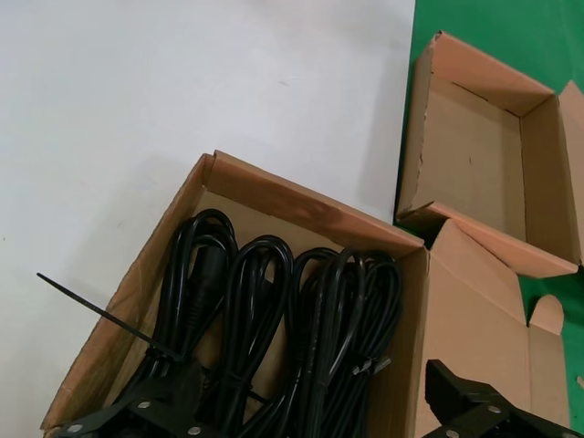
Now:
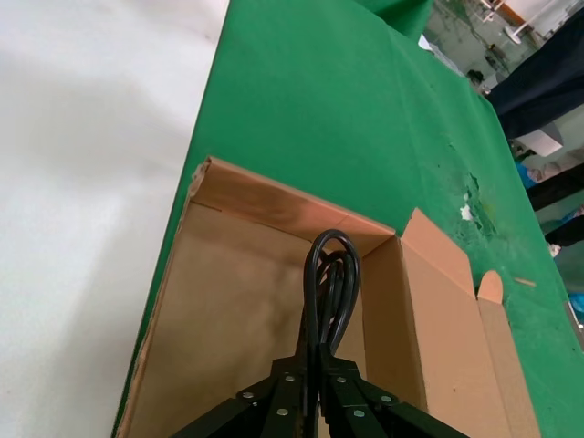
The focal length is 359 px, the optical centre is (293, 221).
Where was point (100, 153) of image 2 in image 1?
[370, 32]
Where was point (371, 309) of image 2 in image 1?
[529, 145]
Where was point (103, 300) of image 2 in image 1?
[384, 105]
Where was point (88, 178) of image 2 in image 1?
[367, 45]
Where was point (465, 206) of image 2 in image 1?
out of view
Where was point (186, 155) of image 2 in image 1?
[411, 38]
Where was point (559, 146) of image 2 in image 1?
out of view
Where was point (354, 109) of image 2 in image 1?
[518, 15]
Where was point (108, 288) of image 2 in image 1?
[385, 101]
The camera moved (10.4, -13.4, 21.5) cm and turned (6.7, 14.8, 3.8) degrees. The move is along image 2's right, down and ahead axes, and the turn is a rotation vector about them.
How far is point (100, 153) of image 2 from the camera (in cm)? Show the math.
Match in image 1: (370, 32)
Lens distortion: small
Without the rotation = (370, 32) rotated by (-6.7, -14.8, -3.8) degrees = (264, 84)
Parallax in x = 264 - 100 = 164 px
Pixels from centre = 264 - 293 = -29 px
Depth = (focal length * move right - pixels from centre * move ahead) / parallax = (359 * 10.4 - (-29) * 21.5) / 164 = (3733.6 - (-623.5)) / 164 = 4357.1 / 164 = 26.6 cm
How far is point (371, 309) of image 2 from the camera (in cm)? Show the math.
Match in image 1: (529, 145)
Lens distortion: small
Without the rotation = (529, 145) rotated by (-6.7, -14.8, -3.8) degrees = (407, 184)
Parallax in y = 184 - 309 = -125 px
Pixels from centre = 184 - 221 = -37 px
Depth = (focal length * move down - pixels from centre * move ahead) / parallax = (359 * (-13.4) - (-37) * 21.5) / (-125) = (-4810.6 - (-795.5)) / (-125) = -4015.1 / (-125) = 32.1 cm
